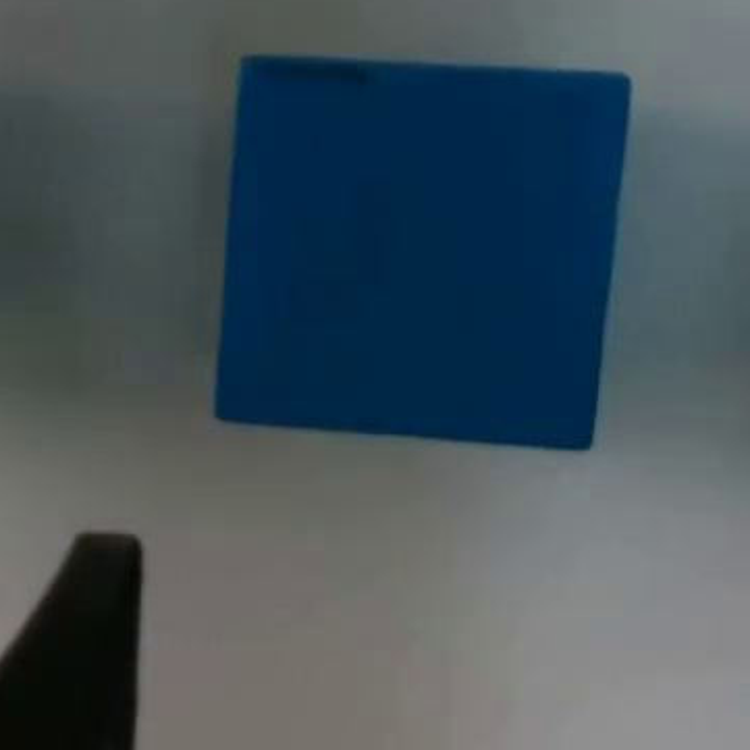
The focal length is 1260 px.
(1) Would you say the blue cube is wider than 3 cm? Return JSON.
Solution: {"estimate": true}
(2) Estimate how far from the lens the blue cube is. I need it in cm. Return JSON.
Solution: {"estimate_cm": 16.4}
